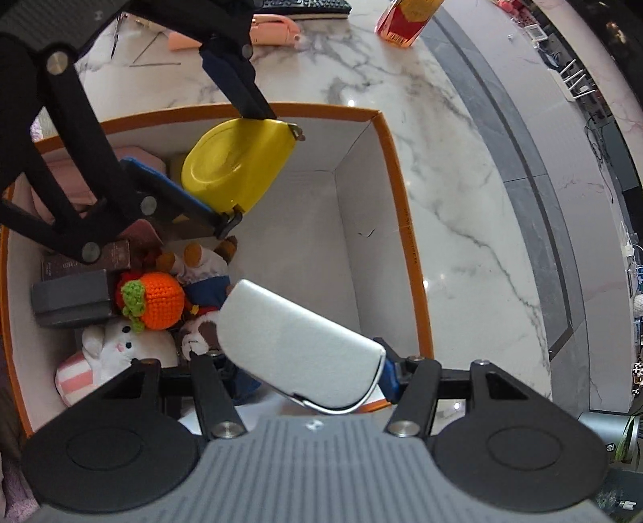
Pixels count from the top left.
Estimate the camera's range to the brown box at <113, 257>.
7.5 in
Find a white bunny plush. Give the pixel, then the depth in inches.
<116, 350>, 7.0 in
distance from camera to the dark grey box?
6.4 in
